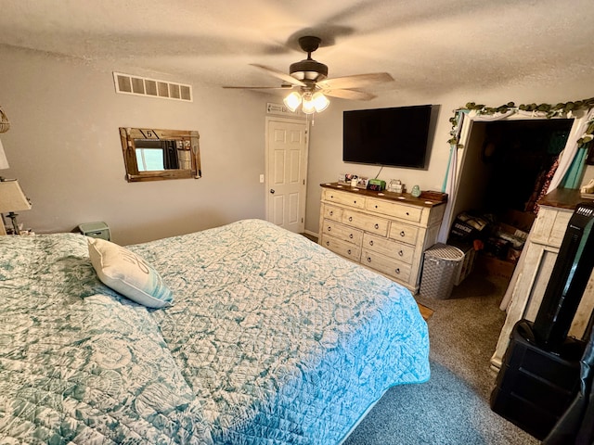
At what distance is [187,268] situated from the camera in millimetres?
1805

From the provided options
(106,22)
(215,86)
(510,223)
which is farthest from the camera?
(510,223)

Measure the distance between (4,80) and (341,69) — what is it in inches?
111

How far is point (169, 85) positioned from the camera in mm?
2887

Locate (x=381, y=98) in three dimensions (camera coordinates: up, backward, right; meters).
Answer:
(1.59, -3.29, 1.09)

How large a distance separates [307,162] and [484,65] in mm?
2830

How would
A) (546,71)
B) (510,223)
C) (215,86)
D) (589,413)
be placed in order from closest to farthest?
(589,413) < (546,71) < (215,86) < (510,223)

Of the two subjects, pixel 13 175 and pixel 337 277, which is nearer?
pixel 337 277

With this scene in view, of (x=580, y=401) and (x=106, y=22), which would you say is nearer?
(x=580, y=401)

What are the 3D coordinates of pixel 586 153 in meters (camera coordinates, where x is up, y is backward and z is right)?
(0.58, -2.16, 2.44)

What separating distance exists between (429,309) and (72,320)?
292 centimetres

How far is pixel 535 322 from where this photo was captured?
157 cm

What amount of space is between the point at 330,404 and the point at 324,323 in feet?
1.15

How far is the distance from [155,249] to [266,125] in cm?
253

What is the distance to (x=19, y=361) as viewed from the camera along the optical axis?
2.72ft

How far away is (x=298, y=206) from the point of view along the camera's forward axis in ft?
15.4

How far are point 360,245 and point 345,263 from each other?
1.60 m

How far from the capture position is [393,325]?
1.51m

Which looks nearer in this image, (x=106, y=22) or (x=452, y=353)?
(x=106, y=22)

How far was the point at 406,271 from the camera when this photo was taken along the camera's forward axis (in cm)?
305

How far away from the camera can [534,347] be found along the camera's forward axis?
1.50m

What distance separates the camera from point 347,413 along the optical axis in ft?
4.21

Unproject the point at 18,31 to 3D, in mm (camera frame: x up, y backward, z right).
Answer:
(1316, -1766, -1924)
